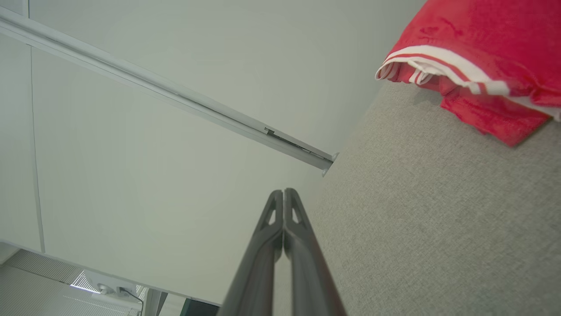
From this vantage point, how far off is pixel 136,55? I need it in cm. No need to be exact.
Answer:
64
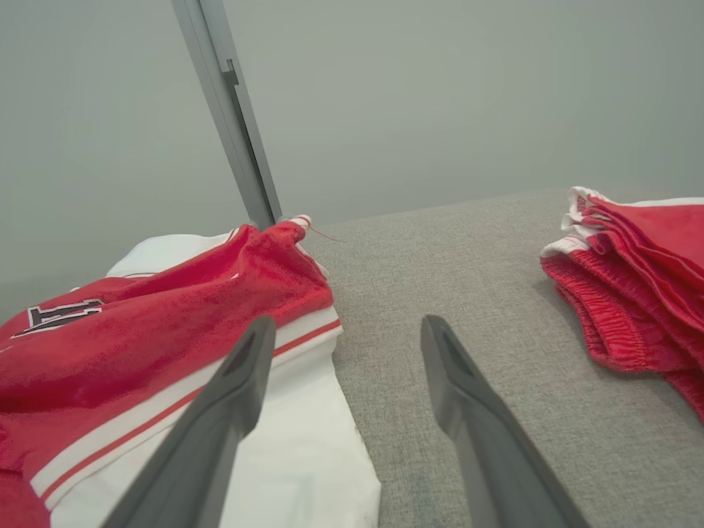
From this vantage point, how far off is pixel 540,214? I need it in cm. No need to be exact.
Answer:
33
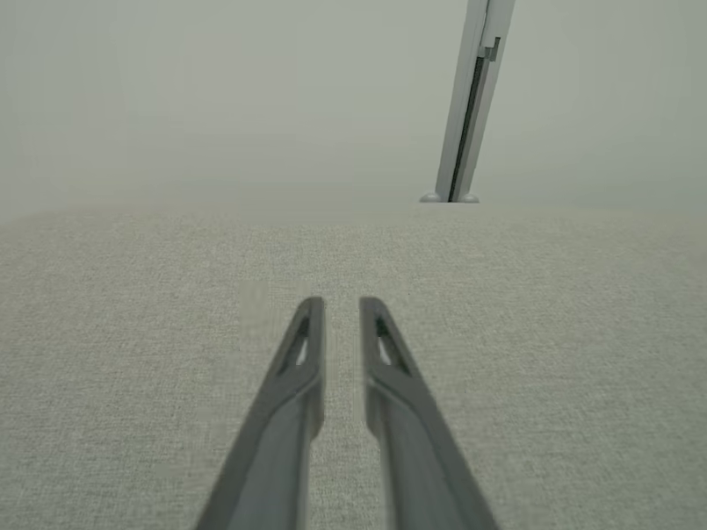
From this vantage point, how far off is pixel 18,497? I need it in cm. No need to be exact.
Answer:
18
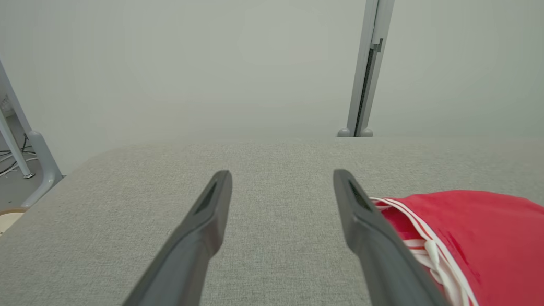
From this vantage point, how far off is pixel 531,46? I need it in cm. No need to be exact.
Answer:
66
